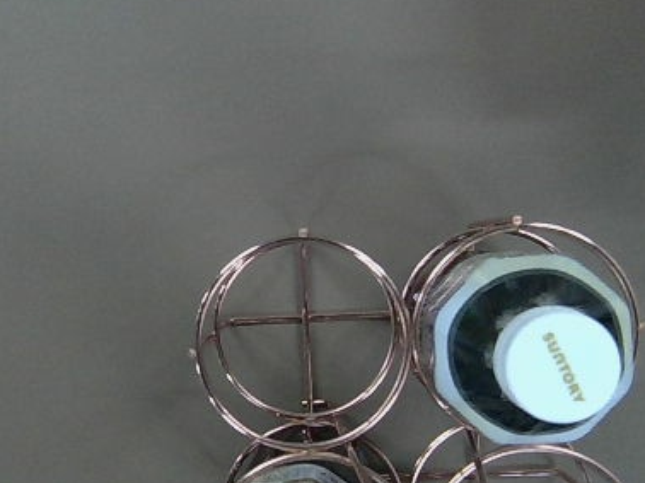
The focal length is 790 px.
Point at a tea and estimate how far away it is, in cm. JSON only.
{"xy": [531, 343], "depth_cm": 26.1}
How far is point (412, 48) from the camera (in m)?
0.423
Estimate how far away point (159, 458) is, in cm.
45.3
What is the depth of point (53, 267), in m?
0.447
